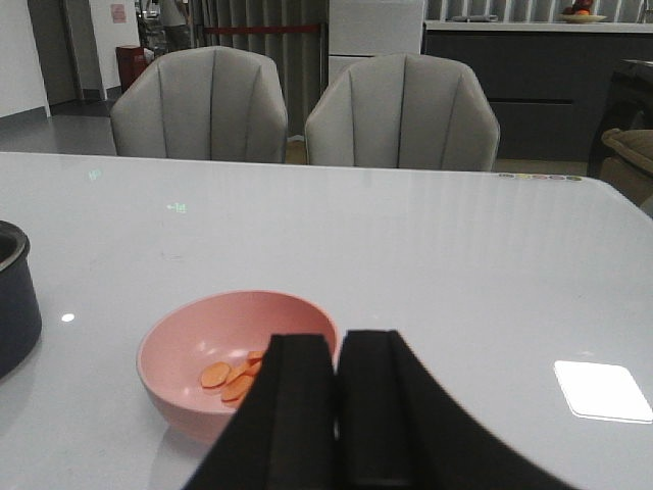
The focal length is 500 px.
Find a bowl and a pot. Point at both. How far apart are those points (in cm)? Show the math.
Bowl: pixel (218, 327), depth ≈ 38.7 cm
Pot: pixel (18, 306), depth ≈ 39.1 cm
Difference in the image plane ≈ 15.6 cm
Depth difference = 39.1 - 38.7 = 0.4 cm
Distance = sqrt(difference in the image plane^2 + depth difference^2) = sqrt(15.6^2 + 0.4^2) = 15.6 cm
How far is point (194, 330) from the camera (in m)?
0.38
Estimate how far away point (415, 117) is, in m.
1.22
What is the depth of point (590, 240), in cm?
61.7
